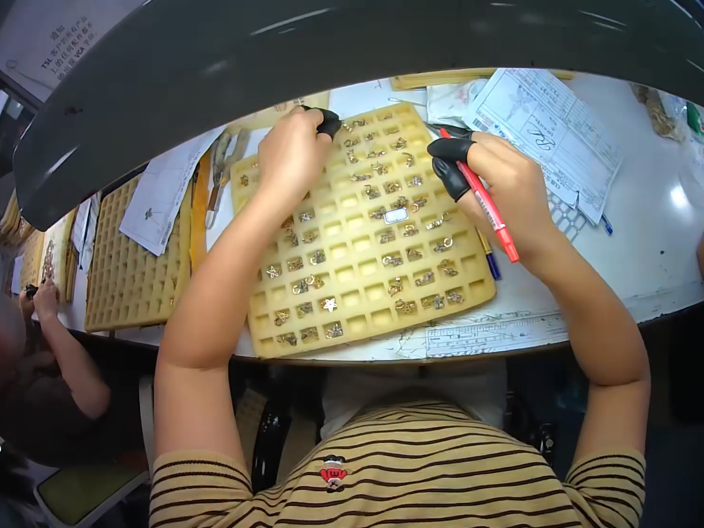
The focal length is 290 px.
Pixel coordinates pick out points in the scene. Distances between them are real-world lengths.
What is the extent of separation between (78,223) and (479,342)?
29.61 inches

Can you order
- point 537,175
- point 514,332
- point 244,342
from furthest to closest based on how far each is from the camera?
point 244,342
point 514,332
point 537,175

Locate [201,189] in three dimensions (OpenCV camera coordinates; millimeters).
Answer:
(-210, -105, 359)

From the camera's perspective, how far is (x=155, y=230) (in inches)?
13.00

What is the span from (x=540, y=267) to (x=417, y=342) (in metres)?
0.14

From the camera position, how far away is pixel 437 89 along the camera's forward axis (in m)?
0.33

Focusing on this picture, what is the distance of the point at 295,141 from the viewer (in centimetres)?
24.8

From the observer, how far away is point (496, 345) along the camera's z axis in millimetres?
259

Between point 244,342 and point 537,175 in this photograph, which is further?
point 244,342

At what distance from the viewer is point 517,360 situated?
0.66 m

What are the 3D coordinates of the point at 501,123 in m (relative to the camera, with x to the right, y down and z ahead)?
(0.186, -0.171, 0.293)

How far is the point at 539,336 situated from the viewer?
0.818 ft

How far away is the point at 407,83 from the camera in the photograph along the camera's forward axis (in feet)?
1.07

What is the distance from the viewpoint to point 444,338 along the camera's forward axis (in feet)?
0.90

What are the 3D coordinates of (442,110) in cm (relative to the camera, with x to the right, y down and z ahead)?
(11.4, -19.1, 31.4)

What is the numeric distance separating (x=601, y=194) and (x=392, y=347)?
320mm

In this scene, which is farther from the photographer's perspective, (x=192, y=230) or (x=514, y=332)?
(x=192, y=230)

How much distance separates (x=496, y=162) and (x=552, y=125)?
20.7 cm

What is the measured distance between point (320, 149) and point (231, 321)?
0.618 ft

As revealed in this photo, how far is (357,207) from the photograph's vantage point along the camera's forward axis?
311mm

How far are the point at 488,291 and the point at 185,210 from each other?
36.8cm

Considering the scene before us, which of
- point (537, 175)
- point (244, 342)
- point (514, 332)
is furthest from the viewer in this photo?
point (244, 342)
